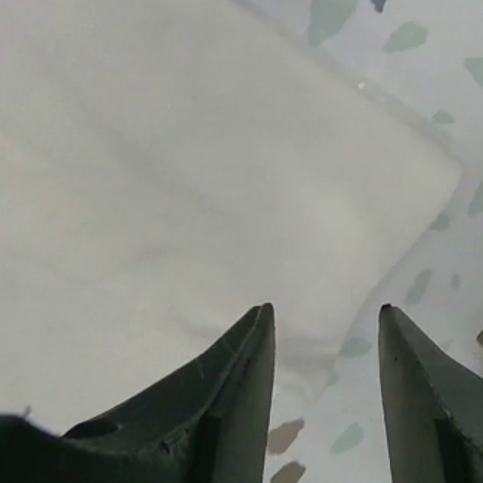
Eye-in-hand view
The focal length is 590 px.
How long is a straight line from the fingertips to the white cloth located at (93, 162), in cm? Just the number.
10.3
